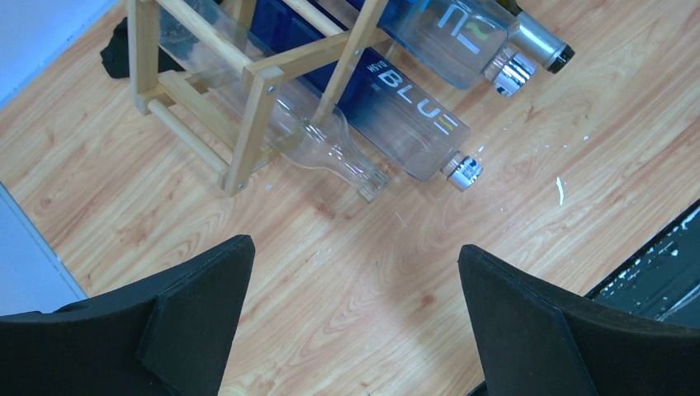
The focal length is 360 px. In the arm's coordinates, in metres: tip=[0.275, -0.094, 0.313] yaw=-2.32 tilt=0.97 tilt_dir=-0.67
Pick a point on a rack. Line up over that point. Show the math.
Rack: pixel (161, 90)
Where the gripper would land: (384, 239)
Offset right in the picture ≈ -0.193 m
Offset up in the picture ≈ 0.130 m
Picture right, in the arm's axes = (cos(yaw), sin(yaw)) = (cos(-2.32), sin(-2.32)) = (-0.681, -0.732)
Picture up, in the arm's axes = (-sin(yaw), cos(yaw)) = (0.732, -0.681)
Move = offset right × picture right + offset up × picture up = -0.193 × (-0.681, -0.732) + 0.130 × (0.732, -0.681) = (0.227, 0.053) m
Target = tip + move = (0.275, -0.094) + (0.227, 0.053) = (0.502, -0.041) m
Distance to move = √(0.227² + 0.053²) = 0.233 m
Lined up to begin with (within 0.02 m)? 0.233 ≥ 0.02, so no
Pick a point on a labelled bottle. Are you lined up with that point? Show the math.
Labelled bottle: pixel (453, 32)
Where the gripper would land: (384, 239)
Offset right in the picture ≈ 0.062 m
Offset up in the picture ≈ 0.175 m
Picture right, in the arm's axes = (cos(yaw), sin(yaw)) = (cos(-2.32), sin(-2.32)) = (-0.681, -0.732)
Picture up, in the arm's axes = (-sin(yaw), cos(yaw)) = (0.732, -0.681)
Move = offset right × picture right + offset up × picture up = 0.062 × (-0.681, -0.732) + 0.175 × (0.732, -0.681) = (0.086, -0.165) m
Target = tip + move = (0.275, -0.094) + (0.086, -0.165) = (0.361, -0.259) m
Distance to move = √(0.086² + (-0.165)²) = 0.186 m
Lined up (within 0.02 m)? 0.186 ≥ 0.02, so no
